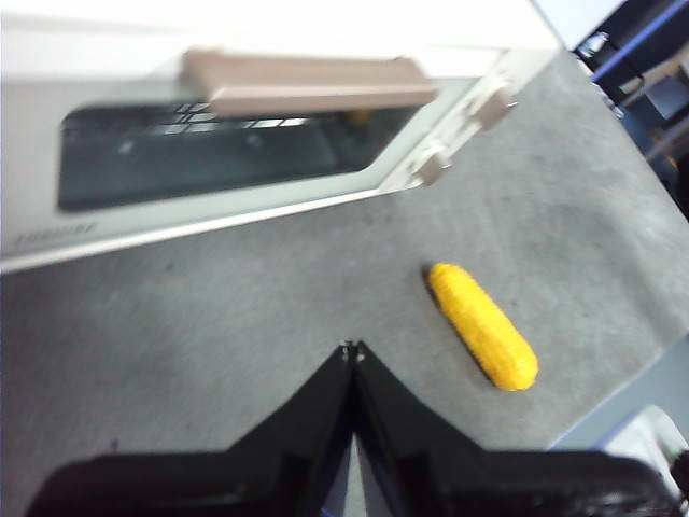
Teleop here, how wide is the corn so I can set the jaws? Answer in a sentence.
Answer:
Edge to edge, the corn spans 44 mm.
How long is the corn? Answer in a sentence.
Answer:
The estimated length of the corn is 135 mm.
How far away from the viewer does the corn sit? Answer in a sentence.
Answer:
The camera sees the corn at a depth of 429 mm.
